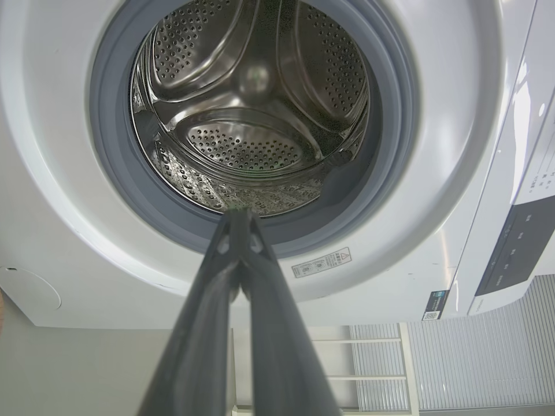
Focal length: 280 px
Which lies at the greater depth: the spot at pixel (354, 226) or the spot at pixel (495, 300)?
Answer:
spot at pixel (495, 300)
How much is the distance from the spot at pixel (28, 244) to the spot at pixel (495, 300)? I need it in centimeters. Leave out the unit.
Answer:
67.6
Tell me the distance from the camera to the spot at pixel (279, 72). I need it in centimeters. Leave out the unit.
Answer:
61.8
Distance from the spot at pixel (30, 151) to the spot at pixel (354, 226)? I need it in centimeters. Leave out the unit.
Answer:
39.8
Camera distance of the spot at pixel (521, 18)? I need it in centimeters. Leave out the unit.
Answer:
23.9
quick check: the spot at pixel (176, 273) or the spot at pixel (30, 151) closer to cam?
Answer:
spot at pixel (30, 151)
